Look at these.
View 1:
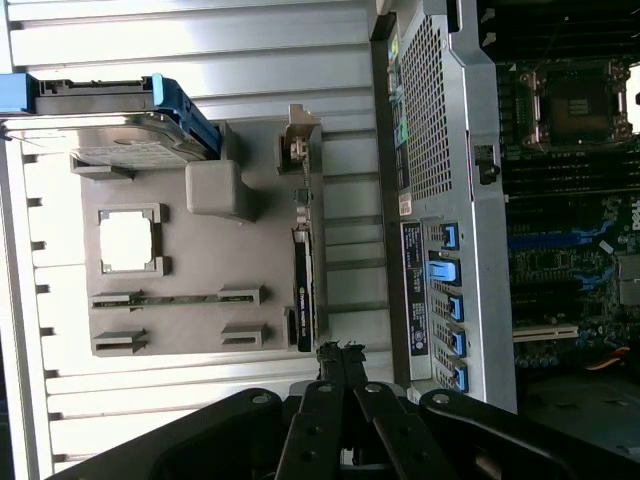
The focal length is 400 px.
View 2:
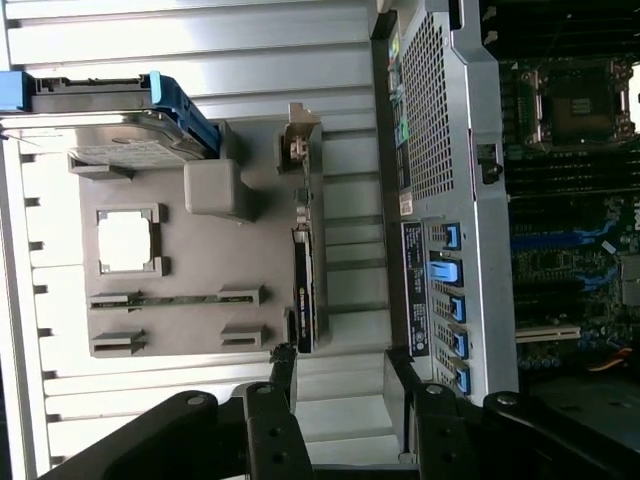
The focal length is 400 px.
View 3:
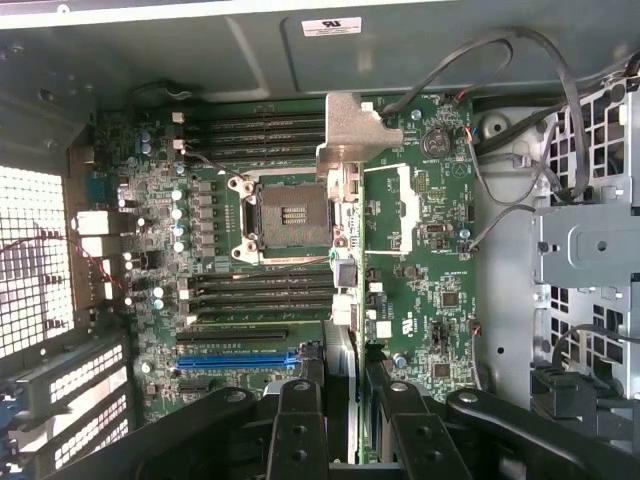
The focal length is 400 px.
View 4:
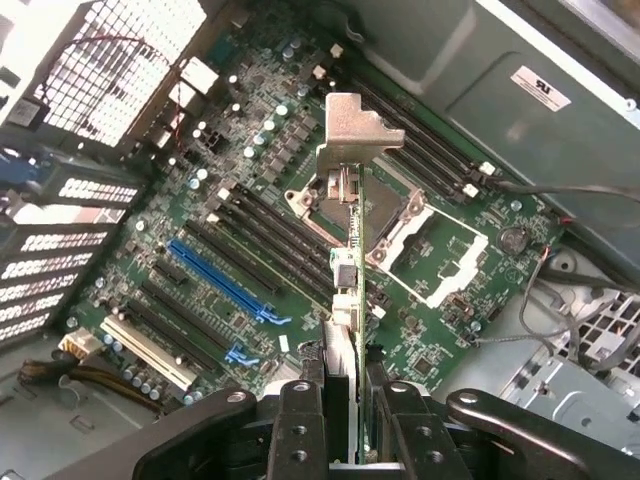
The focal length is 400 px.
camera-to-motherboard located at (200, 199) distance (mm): 315
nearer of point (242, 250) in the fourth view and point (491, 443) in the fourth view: point (491, 443) in the fourth view
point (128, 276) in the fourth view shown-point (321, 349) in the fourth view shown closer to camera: point (321, 349) in the fourth view shown
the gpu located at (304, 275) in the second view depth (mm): 281
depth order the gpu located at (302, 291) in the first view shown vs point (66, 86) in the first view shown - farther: gpu located at (302, 291) in the first view shown
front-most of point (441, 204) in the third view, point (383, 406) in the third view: point (383, 406) in the third view
